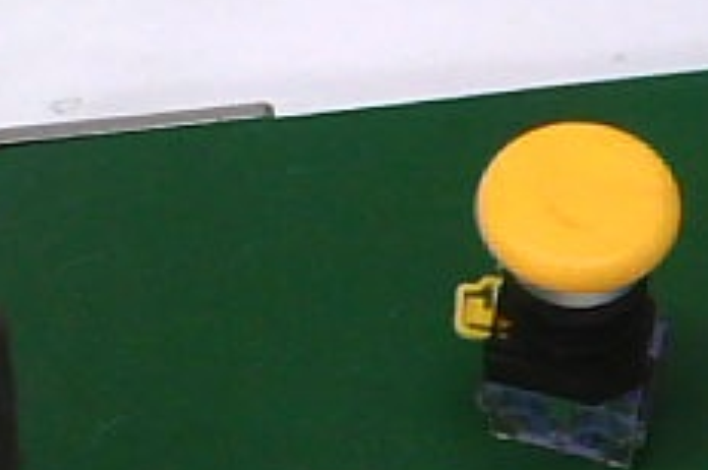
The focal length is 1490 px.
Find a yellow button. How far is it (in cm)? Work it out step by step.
Pixel: (578, 206)
Endpoints: (477, 207), (679, 207)
Apparent span = 679 - 477 = 202 px
Actual span: about 3.8 cm
Distance = focal length * actual span / apparent span = 1490 * 3.8 / 202 = 28.0 cm
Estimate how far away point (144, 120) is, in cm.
38.5
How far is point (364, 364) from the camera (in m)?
0.338
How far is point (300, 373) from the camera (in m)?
0.336
